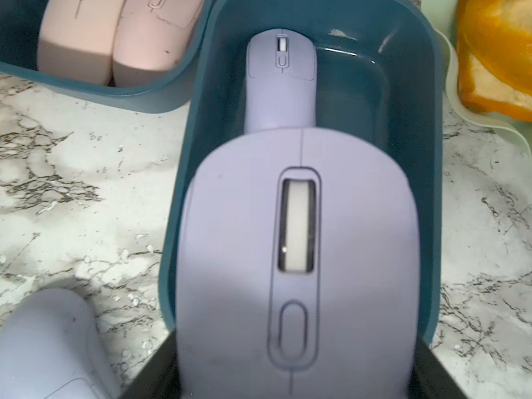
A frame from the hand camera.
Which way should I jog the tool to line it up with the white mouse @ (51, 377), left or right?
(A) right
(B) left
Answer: B
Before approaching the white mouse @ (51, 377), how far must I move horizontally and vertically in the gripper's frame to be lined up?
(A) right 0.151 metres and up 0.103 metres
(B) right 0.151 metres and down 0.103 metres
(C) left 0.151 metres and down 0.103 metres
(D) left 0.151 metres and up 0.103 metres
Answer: C
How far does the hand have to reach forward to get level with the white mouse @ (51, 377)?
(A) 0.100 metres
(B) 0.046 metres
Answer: B
